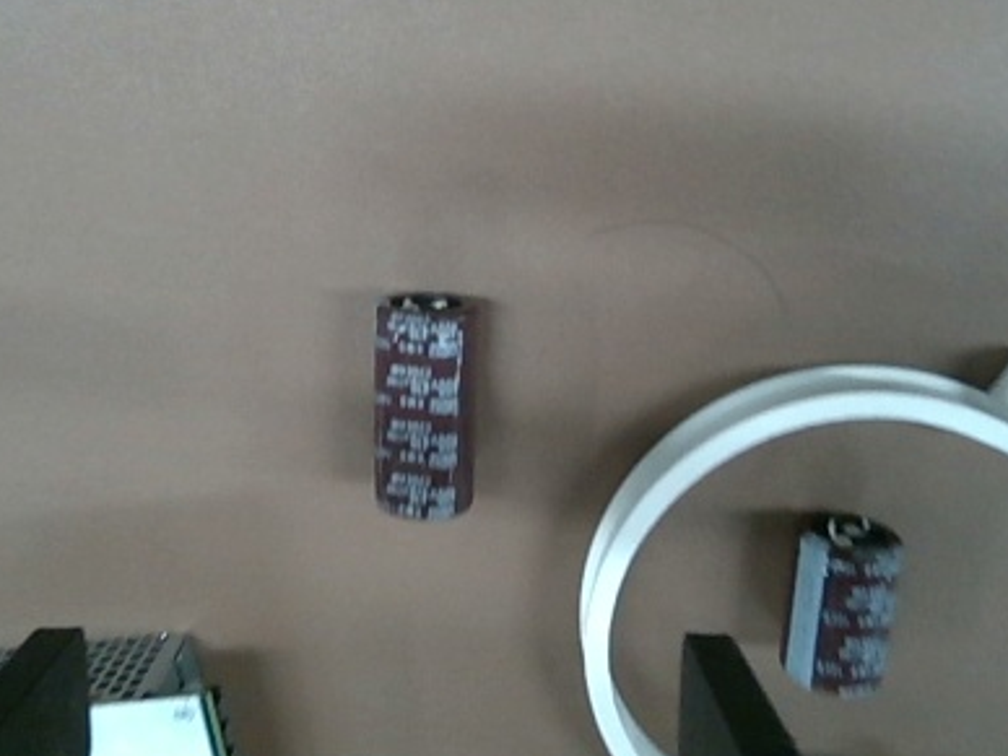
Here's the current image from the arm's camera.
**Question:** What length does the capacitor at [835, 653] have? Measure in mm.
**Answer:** 52

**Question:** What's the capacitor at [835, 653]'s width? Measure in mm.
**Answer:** 29

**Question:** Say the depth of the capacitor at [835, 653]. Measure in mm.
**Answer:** 292

